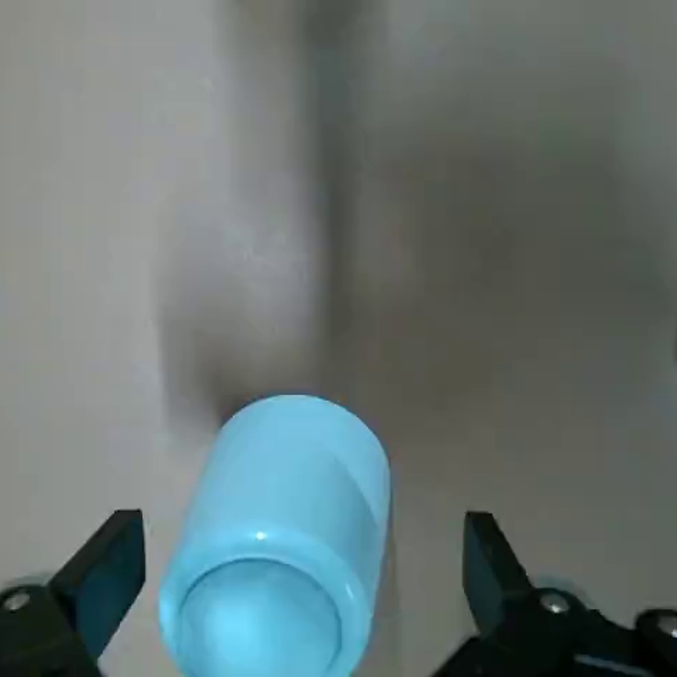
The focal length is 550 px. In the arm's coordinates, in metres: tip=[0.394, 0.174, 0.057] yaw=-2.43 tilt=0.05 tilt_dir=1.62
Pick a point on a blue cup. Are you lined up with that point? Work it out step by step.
Blue cup: pixel (278, 543)
Where the gripper would land: (307, 523)
Error right in the image ≈ -0.005 m
Error up in the image ≈ 0.008 m (measured parallel to the ground, though from here the point appears below the landing spot)
Image right, in the arm's axes = (cos(yaw), sin(yaw)) = (cos(-2.43), sin(-2.43)) = (-0.757, -0.653)
Image up, in the arm's axes = (-sin(yaw), cos(yaw)) = (0.653, -0.757)
Move = error right · image right + error up · image up = -0.005 · (-0.757, -0.653) + 0.008 · (0.653, -0.757) = (0.009, -0.003) m
Target = tip + move = (0.394, 0.174) + (0.009, -0.003) = (0.403, 0.171) m
Length of the move = √(0.009² + (-0.003)²) = 0.009 m
Lined up (within 0.02 m)? 0.009 < 0.02, so yes
